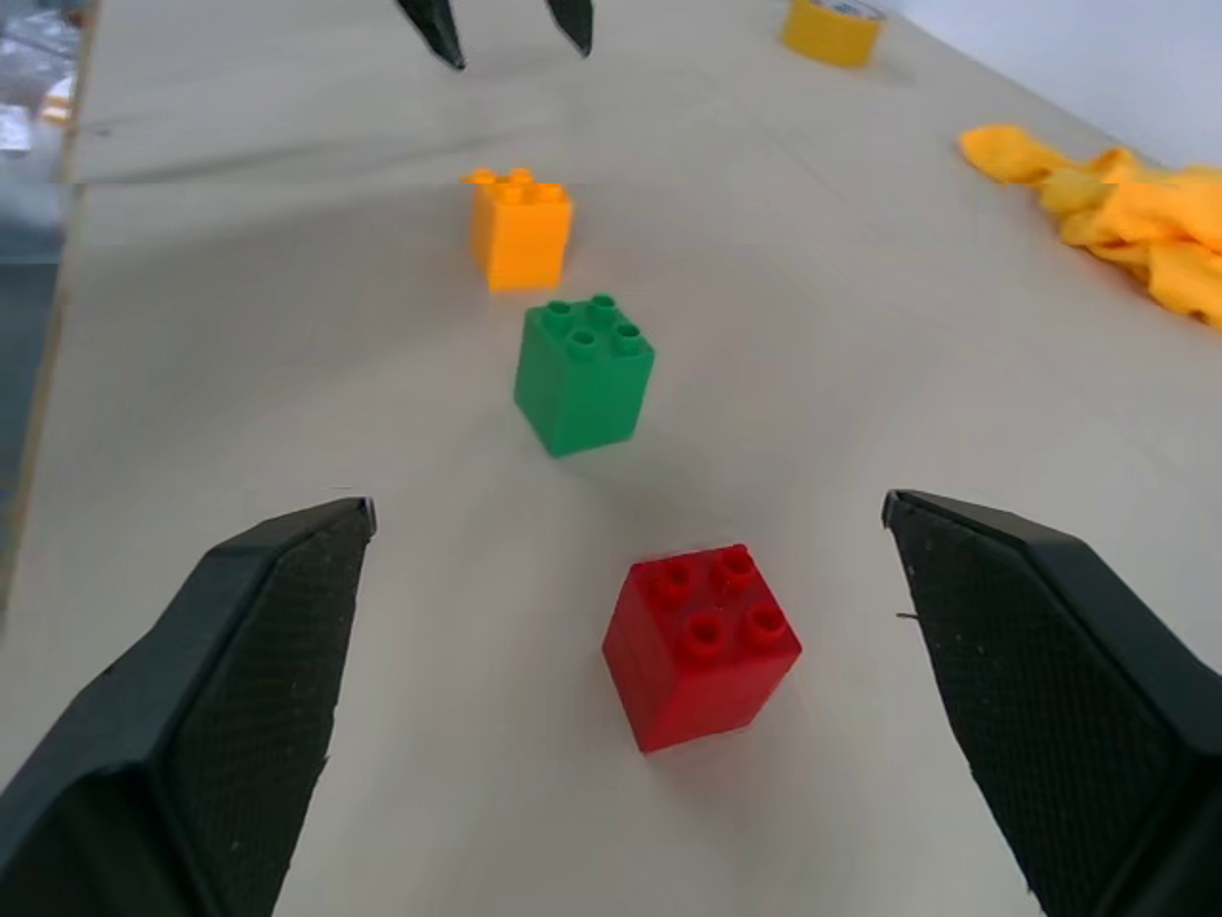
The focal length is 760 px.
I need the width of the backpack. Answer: I'd need a view that shows the backpack, and this one doesn't.
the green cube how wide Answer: 1.7 in
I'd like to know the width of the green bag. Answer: I don't see the green bag anywhere in the frame.
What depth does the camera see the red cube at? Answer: 6.4 in
